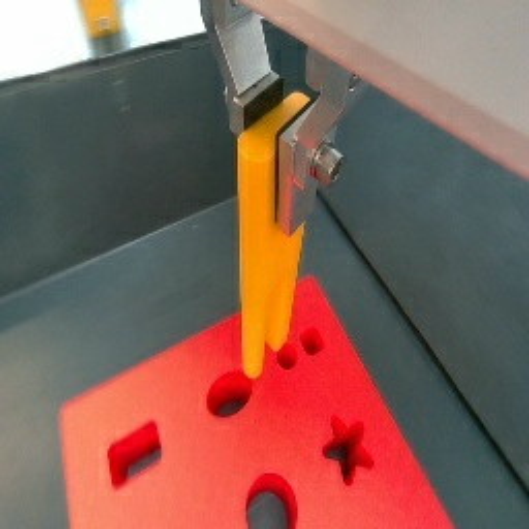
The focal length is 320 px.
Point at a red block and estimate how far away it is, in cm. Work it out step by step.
Pixel: (153, 445)
Edges: (67, 403), (383, 403)
Size in the image = 383 - 67 = 316 px
Physical size ≈ 24.6 cm
Distance from the camera = focal length × physical size / size in the image = 320 × 24.6 / 316 = 24.9 cm
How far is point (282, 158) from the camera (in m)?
0.128
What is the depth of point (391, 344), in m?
0.340
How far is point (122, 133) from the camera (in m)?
0.331
